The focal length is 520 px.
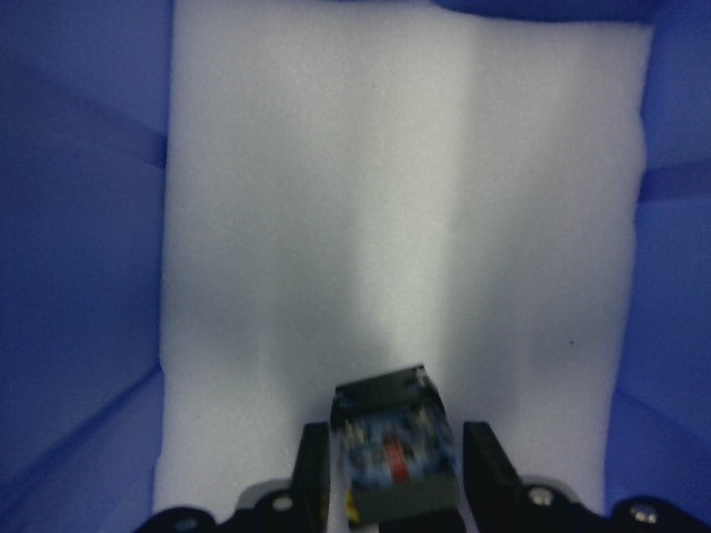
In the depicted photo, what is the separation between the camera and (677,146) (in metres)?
0.183

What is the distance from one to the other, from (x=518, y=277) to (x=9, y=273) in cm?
16.7

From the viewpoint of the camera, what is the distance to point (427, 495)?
15.8cm

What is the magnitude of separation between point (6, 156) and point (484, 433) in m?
0.135

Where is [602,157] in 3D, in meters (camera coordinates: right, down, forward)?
(0.095, -0.043, 0.201)

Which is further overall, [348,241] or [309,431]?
[348,241]

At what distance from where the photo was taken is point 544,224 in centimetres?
20.3

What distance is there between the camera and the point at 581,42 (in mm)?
197

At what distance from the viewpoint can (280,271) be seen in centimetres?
19.9

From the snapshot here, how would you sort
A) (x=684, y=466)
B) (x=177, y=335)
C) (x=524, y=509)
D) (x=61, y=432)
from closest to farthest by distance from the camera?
(x=524, y=509), (x=61, y=432), (x=684, y=466), (x=177, y=335)

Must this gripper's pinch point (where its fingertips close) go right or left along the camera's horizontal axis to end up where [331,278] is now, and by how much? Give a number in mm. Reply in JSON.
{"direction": "left", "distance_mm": 22}

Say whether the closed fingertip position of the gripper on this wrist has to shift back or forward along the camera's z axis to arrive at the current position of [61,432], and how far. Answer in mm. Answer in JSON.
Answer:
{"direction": "back", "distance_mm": 28}

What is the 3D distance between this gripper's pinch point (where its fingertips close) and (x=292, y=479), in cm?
4.5

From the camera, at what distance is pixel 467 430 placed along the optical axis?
15.0 cm

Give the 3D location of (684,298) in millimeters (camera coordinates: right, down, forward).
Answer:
(112, 11, 176)

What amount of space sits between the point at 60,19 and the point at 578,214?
18.0 cm

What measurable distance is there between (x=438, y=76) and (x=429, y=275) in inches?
3.00

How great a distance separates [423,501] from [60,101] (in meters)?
0.148

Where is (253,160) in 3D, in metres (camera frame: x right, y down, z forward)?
(-0.039, -0.040, 0.195)

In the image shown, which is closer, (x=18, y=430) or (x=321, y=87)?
(x=18, y=430)

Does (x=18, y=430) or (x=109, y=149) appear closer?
(x=18, y=430)

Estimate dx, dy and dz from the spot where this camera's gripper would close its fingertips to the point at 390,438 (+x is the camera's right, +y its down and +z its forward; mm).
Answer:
(-1, -2, 7)

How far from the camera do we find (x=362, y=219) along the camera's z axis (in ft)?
0.654

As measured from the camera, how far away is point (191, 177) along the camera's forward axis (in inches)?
7.62

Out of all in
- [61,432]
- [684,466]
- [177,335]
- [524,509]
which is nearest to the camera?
[524,509]

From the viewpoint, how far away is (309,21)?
0.627ft
